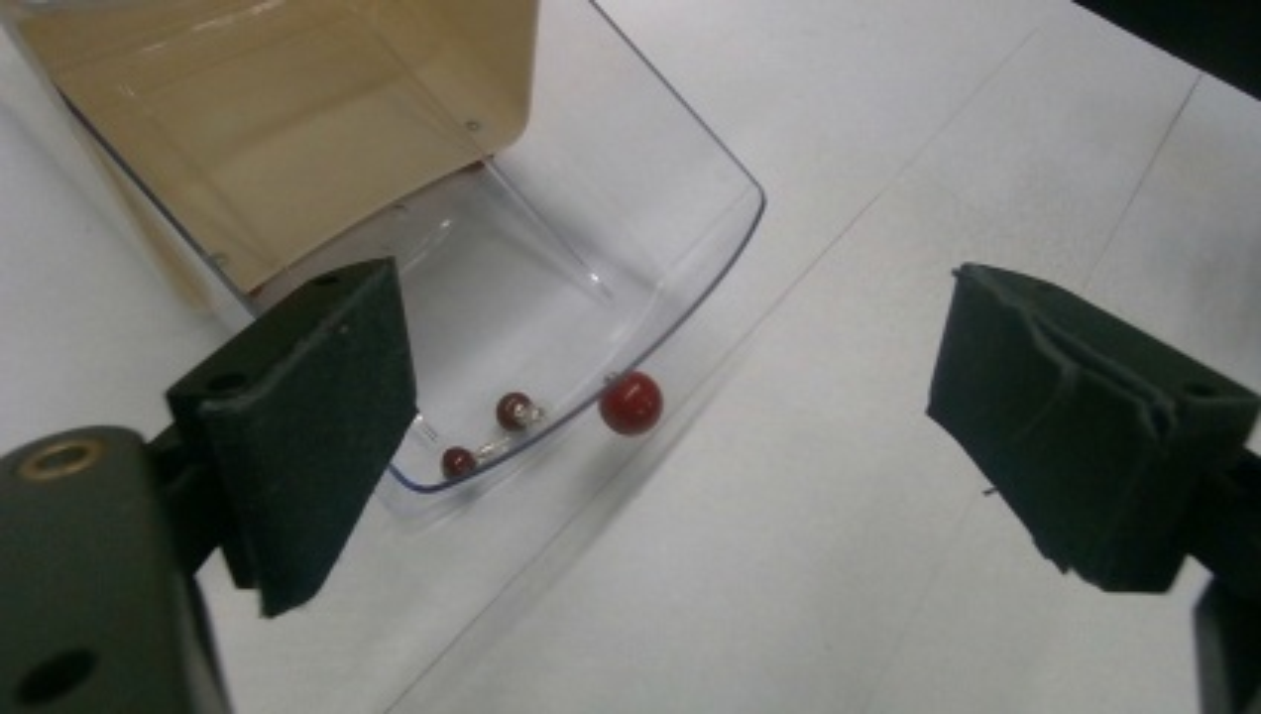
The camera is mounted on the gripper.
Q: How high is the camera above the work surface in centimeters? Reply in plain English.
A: It's 17.9 centimeters up.
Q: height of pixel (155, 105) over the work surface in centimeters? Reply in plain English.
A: Its height is 2.4 centimeters.
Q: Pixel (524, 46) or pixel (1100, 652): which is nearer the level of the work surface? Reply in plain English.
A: Pixel (1100, 652) is lower.
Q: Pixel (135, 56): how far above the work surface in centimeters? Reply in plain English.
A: It's 3.0 centimeters up.
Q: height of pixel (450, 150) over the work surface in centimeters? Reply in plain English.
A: Its height is 1.7 centimeters.
